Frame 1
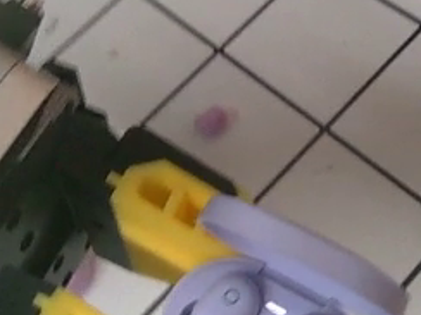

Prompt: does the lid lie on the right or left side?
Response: Right.

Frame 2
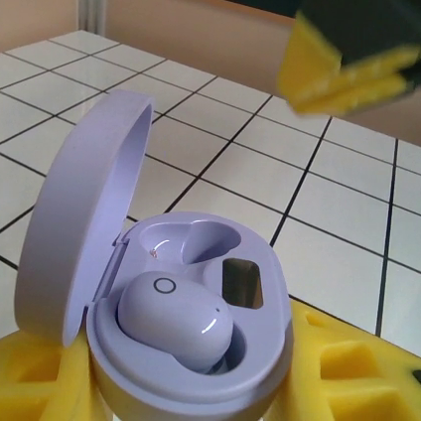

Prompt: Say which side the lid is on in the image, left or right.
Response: Left.

